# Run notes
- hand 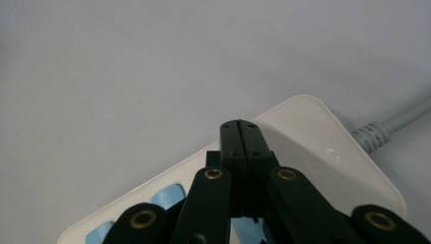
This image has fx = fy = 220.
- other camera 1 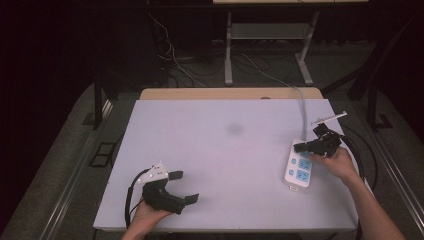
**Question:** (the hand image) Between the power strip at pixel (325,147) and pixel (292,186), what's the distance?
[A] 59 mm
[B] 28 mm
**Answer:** [B]

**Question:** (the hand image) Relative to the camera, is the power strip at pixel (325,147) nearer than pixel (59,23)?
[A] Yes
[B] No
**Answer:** [A]

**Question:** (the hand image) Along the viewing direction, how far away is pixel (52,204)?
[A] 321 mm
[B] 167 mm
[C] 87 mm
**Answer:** [B]

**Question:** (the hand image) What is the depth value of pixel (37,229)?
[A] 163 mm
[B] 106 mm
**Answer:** [A]

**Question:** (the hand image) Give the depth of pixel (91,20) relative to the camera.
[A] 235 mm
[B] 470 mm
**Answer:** [A]

